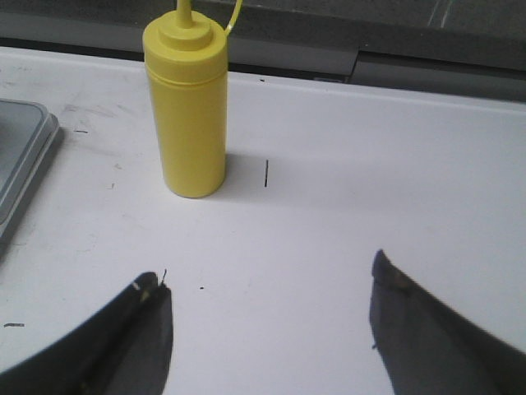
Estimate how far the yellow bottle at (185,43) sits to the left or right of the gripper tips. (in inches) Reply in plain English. The side offset from the fingertips to the yellow bottle at (185,43) works out to 2.2 inches left.
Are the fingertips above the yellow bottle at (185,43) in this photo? No.
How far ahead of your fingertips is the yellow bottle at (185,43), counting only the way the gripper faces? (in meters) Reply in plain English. The along-axis distance from the fingertips to the yellow bottle at (185,43) works out to 0.197 meters.
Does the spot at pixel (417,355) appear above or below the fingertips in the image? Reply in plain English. The spot at pixel (417,355) appears below the fingertips in the image.
